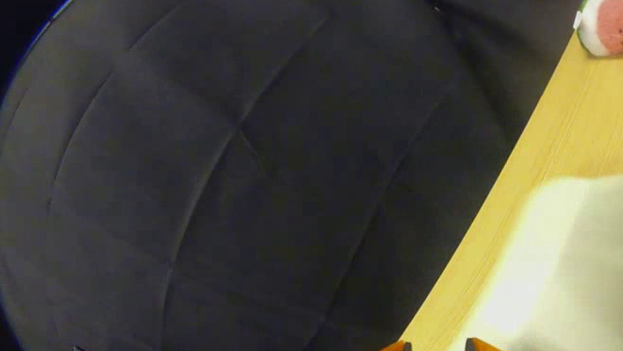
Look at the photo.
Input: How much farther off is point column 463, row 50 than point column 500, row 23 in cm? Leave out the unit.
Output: 12.2
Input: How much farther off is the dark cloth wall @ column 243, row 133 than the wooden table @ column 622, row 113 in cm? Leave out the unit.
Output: 42.8
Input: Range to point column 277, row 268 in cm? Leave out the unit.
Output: 65.7
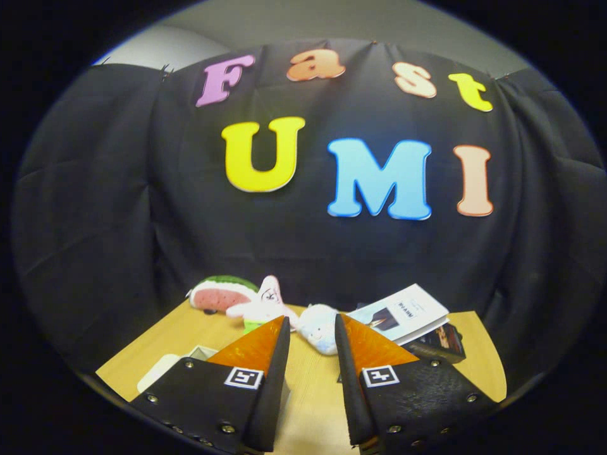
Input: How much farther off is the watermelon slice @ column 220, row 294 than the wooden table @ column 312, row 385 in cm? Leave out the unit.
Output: 26.8
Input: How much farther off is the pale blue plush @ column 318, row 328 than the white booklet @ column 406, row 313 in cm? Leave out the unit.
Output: 9.9
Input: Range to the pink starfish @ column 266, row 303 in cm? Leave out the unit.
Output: 55.8
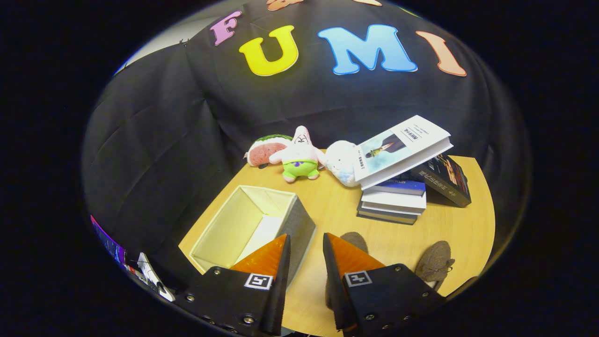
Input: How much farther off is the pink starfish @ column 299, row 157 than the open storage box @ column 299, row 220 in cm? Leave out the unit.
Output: 21.5
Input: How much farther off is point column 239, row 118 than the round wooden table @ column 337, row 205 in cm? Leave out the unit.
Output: 42.0
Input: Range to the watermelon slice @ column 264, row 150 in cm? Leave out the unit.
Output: 67.5
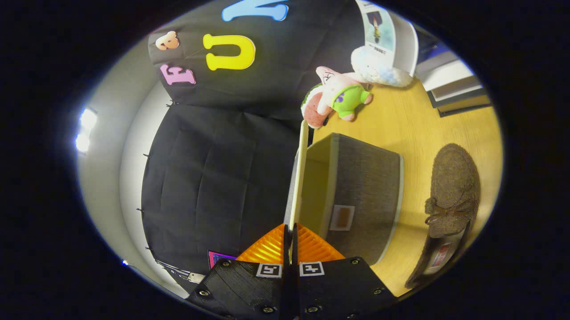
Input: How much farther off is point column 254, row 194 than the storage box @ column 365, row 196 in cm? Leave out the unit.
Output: 85.5
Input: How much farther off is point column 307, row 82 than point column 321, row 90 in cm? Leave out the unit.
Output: 16.6
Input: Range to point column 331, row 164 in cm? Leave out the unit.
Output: 18.2
